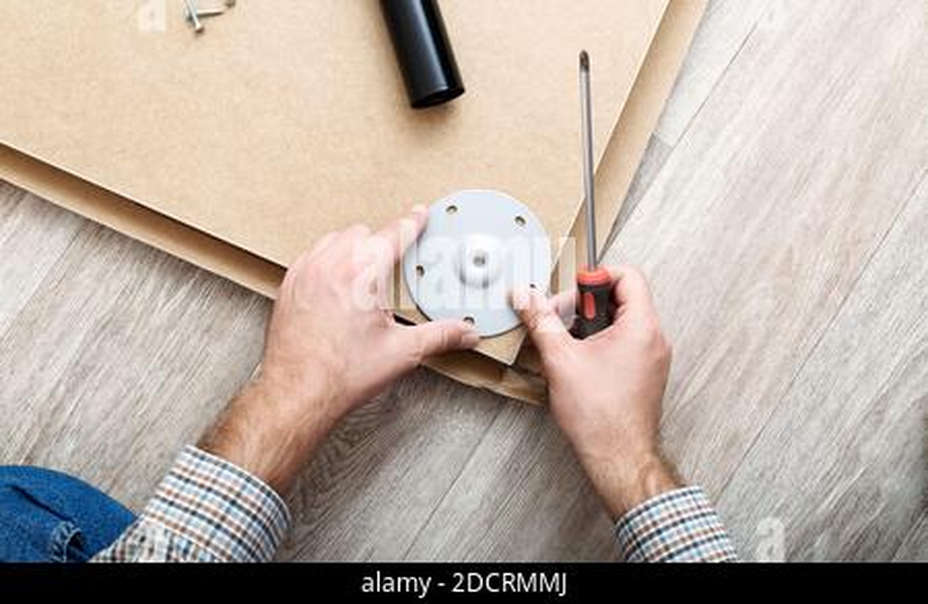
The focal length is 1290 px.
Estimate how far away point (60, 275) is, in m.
0.98
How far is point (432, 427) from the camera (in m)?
0.97
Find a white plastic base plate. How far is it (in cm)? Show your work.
Position in the image: (477, 260)
Endpoints: (419, 306), (537, 217)
Apparent size = √((537 - 419)² + (306 - 217)²) = 148 px
Real size ≈ 10.8 cm
Distance from the camera = focal length · real size / apparent size = 1290 · 10.8 / 148 = 94.1 cm
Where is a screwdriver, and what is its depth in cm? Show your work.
Position in the image: (592, 273)
Endpoints: (584, 50), (594, 334)
Apparent size = √((594 - 584)² + (334 - 50)²) = 284 px
Real size ≈ 20.0 cm
Distance from the camera = focal length · real size / apparent size = 1290 · 20.0 / 284 = 90.8 cm
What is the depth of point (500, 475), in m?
0.97
